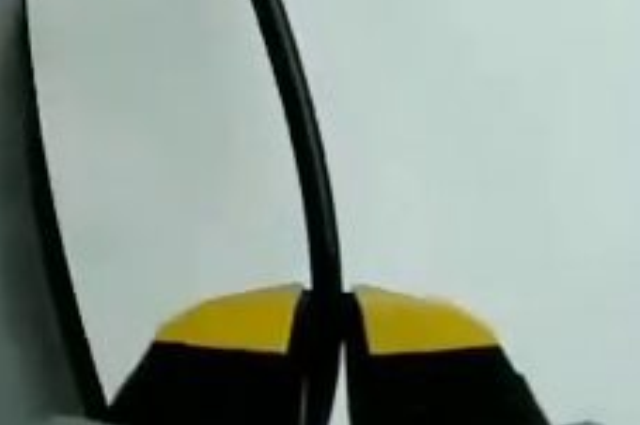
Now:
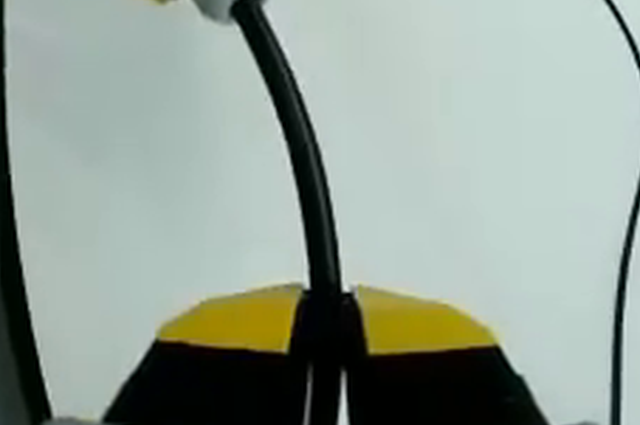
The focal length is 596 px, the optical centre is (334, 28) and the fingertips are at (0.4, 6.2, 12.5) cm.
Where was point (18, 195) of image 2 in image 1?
[56, 191]
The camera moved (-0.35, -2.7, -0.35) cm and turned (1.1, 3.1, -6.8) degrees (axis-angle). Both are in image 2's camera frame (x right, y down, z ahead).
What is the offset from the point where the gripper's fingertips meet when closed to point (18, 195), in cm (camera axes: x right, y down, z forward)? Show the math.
In image 1: (56, 191)
Lens distortion: too large to triangulate
Depth ~ 29.3 cm
Right of the camera ~ -17.8 cm
Down from the camera ~ 9.4 cm
Offset = (right, down, depth) - fingertips = (-17.8, 9.4, 29.3) - (0.4, 6.2, 12.5) = (-18.2, 3.2, 16.8) cm
Would closing now pinch that exact spot? no
